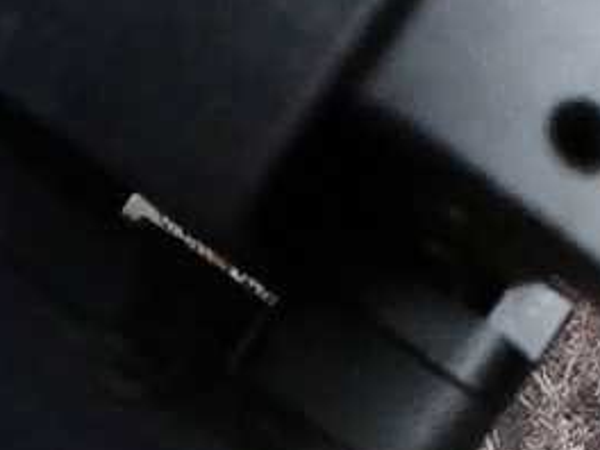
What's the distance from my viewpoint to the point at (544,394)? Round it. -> The point at (544,394) sits about 47 cm away.
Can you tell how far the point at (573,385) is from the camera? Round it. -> 47 cm, roughly.
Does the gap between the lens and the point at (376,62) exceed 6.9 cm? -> No.
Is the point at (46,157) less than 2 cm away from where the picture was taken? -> No.
